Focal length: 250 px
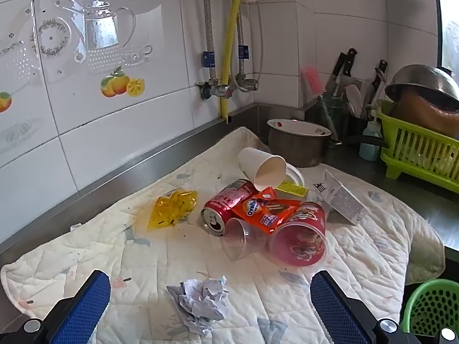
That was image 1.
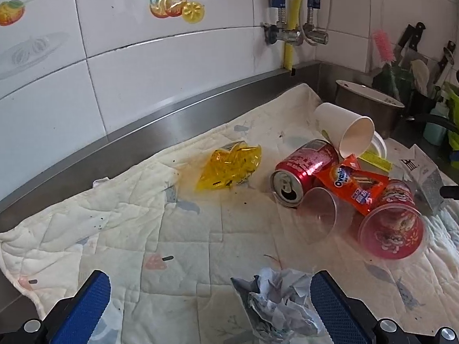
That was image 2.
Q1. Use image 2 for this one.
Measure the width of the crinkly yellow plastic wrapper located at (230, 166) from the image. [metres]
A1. 0.057

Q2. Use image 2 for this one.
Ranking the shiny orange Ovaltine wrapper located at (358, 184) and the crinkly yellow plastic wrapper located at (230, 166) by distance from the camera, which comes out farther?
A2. crinkly yellow plastic wrapper

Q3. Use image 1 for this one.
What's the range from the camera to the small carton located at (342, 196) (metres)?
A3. 0.384

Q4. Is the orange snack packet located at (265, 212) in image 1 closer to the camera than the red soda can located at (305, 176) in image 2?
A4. no

